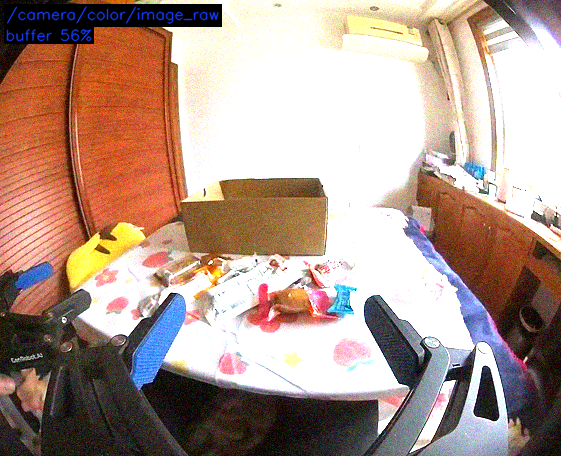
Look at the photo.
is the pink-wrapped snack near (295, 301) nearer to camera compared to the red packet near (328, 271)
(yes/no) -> yes
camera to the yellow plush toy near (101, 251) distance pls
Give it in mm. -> 598 millimetres
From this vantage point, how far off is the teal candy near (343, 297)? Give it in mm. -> 287 millimetres
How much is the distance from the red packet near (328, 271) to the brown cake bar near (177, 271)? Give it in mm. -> 268 millimetres
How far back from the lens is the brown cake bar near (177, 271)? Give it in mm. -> 361 millimetres
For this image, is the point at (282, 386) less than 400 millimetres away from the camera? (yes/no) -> yes
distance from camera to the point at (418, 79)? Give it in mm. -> 1394 millimetres
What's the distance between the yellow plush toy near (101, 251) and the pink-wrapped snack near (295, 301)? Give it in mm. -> 734 millimetres
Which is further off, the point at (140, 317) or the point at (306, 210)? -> the point at (306, 210)
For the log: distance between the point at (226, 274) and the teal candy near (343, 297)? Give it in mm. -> 199 millimetres
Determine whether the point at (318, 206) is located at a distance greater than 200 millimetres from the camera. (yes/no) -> yes
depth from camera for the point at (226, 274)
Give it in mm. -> 365 millimetres
